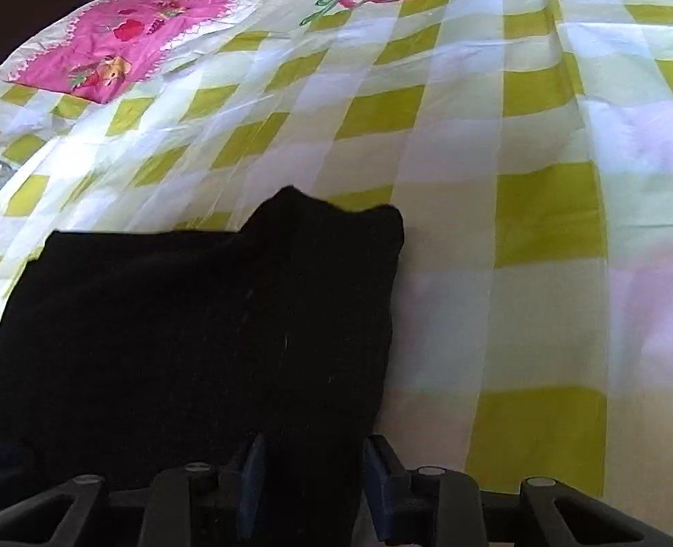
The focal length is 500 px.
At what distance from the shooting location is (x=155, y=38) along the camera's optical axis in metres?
0.756

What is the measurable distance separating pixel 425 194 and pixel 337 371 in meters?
0.120

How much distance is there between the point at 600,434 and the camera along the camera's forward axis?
0.501ft

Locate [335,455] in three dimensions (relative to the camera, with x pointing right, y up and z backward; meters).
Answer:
(0.000, -0.053, -0.143)

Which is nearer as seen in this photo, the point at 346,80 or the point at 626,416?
the point at 626,416

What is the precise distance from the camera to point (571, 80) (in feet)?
0.890

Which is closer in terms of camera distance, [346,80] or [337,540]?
[337,540]

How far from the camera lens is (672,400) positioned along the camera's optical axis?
0.147 metres

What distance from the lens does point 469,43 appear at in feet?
1.181

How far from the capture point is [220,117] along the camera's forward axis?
455mm

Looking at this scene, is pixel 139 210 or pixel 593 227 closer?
pixel 593 227

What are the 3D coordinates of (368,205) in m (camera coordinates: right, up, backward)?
(0.017, 0.037, -0.272)

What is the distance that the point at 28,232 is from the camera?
489mm

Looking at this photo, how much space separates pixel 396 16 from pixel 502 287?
37.2 cm

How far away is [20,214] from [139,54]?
14.99 inches

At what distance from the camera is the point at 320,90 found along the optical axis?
15.70 inches

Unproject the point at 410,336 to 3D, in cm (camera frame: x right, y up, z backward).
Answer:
(3.2, -2.6, -21.3)

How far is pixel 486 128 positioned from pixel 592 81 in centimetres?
7.6

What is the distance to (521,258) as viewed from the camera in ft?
0.695

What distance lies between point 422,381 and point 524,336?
45mm

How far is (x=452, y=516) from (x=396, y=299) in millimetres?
156

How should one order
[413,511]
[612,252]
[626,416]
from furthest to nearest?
[612,252] > [626,416] > [413,511]

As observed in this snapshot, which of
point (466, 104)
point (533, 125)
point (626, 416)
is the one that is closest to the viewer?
point (626, 416)
